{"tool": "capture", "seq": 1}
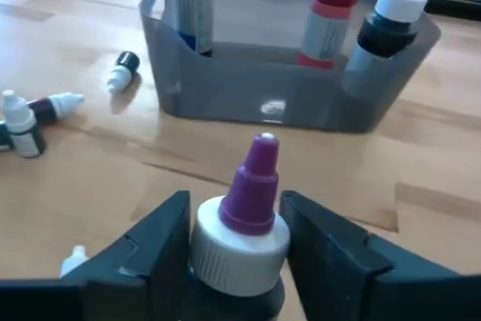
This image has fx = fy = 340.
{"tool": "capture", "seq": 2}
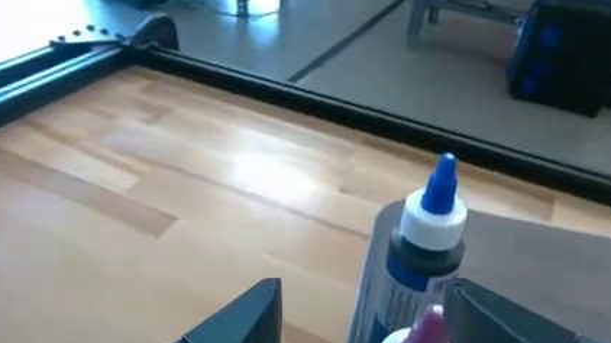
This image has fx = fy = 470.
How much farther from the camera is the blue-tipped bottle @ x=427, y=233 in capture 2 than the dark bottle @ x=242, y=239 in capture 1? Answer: 121 mm
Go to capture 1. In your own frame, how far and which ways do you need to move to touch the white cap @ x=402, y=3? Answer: Right: 107 mm; up: 68 mm; forward: 131 mm
